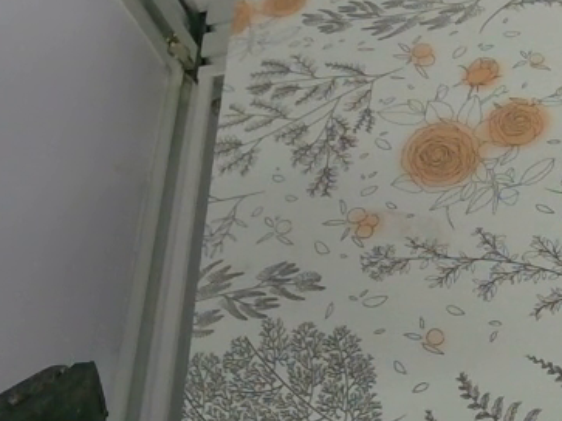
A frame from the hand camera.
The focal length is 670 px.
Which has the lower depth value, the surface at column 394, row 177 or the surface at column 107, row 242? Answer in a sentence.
The surface at column 394, row 177 sits closer.
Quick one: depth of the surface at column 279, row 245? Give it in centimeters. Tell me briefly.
Roughly 32.9 centimeters from the viewpoint.
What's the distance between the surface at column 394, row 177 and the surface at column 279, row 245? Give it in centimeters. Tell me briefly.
Best guess: 6.4 centimeters.
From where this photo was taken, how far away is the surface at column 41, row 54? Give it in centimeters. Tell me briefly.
35.7 centimeters.
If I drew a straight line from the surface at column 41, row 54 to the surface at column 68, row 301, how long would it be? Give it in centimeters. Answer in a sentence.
My estimate is 12.4 centimeters.
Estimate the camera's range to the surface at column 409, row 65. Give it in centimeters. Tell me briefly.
Depth: 35.9 centimeters.
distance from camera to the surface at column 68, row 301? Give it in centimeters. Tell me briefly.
Roughly 35.6 centimeters from the viewpoint.
